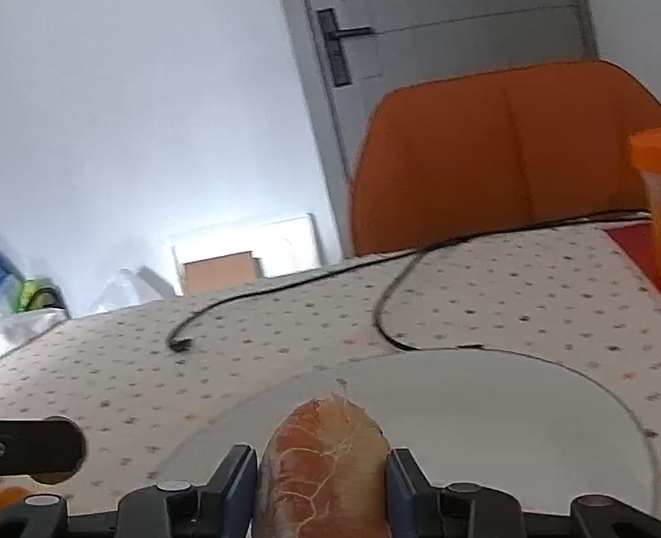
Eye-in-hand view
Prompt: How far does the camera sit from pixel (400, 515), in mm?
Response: 101 millimetres

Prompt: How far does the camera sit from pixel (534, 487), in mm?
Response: 226 millimetres

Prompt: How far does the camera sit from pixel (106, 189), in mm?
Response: 1876 millimetres

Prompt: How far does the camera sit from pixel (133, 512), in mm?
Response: 83 millimetres

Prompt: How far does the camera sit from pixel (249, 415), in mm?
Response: 294 millimetres

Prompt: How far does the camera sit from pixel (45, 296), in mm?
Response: 1907 millimetres

